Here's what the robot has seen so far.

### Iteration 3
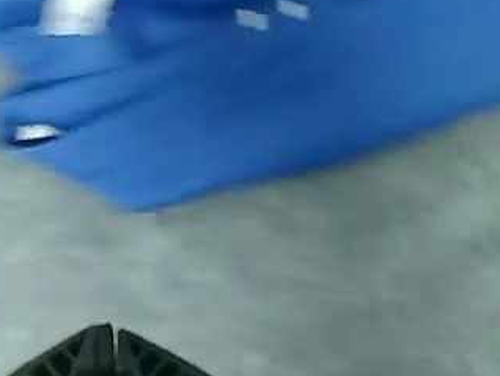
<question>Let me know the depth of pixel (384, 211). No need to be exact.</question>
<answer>25 cm</answer>
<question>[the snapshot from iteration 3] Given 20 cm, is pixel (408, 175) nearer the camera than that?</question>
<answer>no</answer>

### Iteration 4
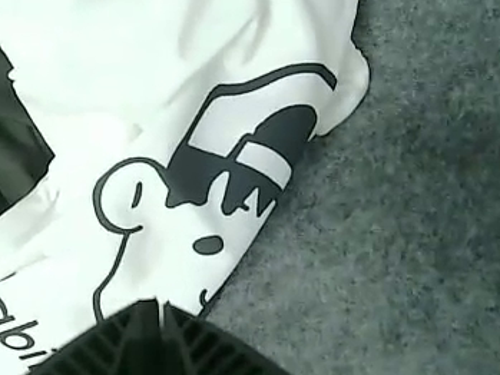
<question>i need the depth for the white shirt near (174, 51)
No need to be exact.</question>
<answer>20 cm</answer>
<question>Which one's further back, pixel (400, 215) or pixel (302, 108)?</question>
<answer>pixel (400, 215)</answer>
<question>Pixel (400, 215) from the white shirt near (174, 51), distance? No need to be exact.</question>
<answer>13 cm</answer>
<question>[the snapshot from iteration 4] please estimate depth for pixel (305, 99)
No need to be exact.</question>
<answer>23 cm</answer>
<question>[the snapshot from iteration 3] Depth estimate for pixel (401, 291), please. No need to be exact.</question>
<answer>25 cm</answer>
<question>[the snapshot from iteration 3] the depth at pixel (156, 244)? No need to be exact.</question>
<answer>25 cm</answer>
